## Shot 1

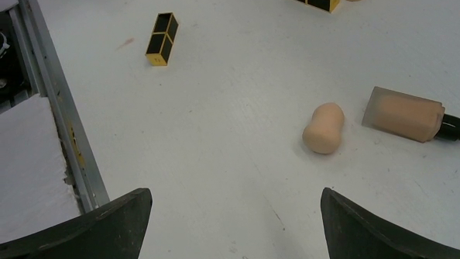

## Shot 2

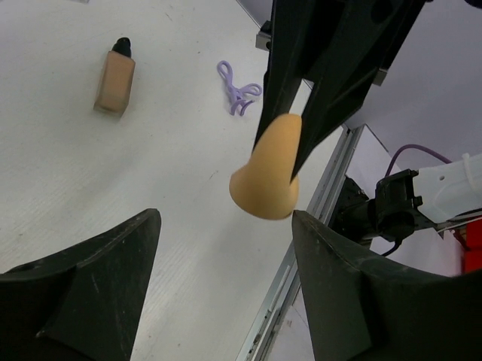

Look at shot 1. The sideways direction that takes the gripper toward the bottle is right.
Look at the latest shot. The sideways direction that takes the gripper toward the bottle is left.
